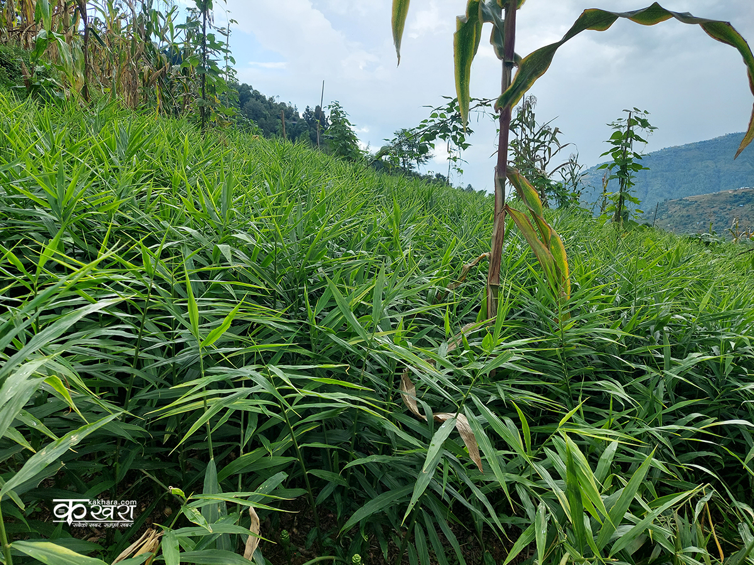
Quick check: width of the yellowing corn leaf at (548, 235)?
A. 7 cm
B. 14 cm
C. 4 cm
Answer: A. 7 cm
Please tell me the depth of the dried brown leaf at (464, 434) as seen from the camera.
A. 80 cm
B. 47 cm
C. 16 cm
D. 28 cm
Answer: A. 80 cm
